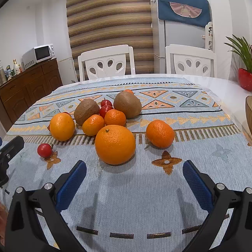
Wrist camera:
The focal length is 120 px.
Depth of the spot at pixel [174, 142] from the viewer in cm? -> 18.7 cm
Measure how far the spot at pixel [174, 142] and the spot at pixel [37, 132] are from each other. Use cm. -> 32.7 cm
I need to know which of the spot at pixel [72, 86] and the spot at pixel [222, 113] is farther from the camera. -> The spot at pixel [72, 86]
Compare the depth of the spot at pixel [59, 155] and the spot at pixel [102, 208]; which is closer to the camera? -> The spot at pixel [102, 208]
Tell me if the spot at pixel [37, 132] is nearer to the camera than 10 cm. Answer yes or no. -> No
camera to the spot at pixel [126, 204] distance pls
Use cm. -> 12.1 cm
